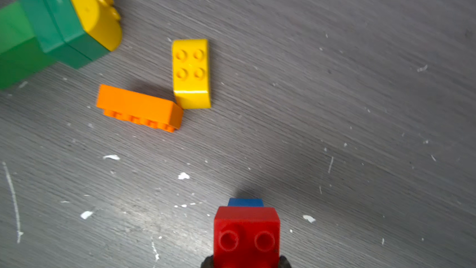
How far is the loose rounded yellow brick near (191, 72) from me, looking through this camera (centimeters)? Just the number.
17.2
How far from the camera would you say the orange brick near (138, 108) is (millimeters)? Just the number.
160
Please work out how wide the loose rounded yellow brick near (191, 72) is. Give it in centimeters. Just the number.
3.2
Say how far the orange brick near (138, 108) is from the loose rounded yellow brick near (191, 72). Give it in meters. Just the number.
0.054
